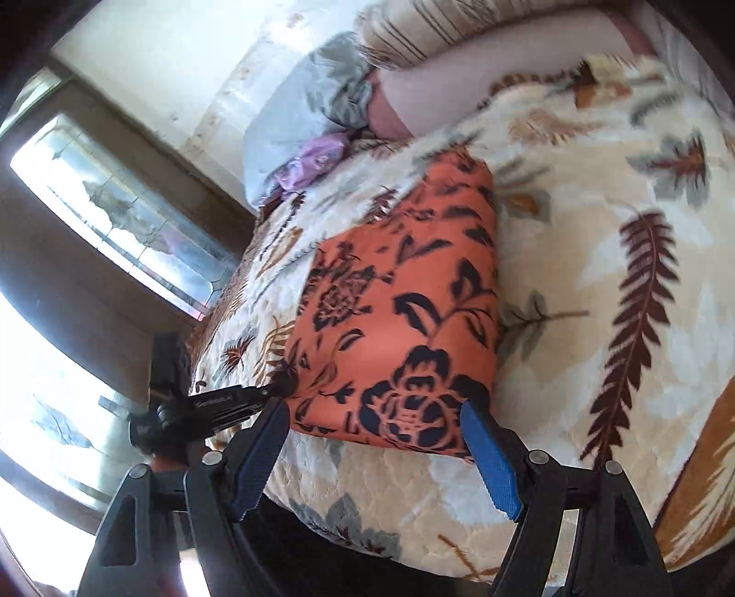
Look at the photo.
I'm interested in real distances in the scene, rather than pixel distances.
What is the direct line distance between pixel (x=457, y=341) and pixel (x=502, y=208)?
185 mm
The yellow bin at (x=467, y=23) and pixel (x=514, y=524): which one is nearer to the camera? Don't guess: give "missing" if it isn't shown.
missing
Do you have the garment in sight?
yes
